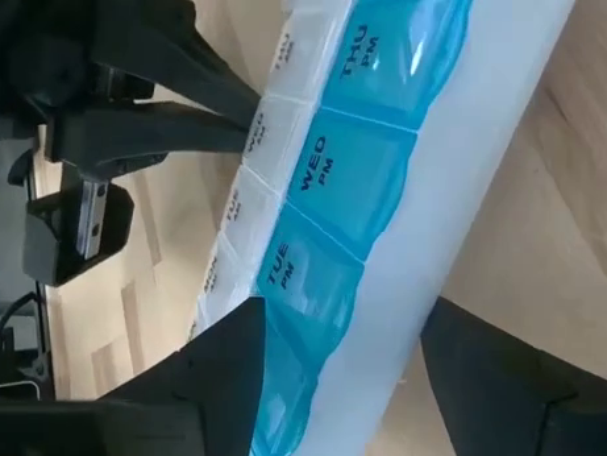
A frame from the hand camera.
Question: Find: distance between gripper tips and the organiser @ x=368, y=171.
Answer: Roughly 1.5 in.

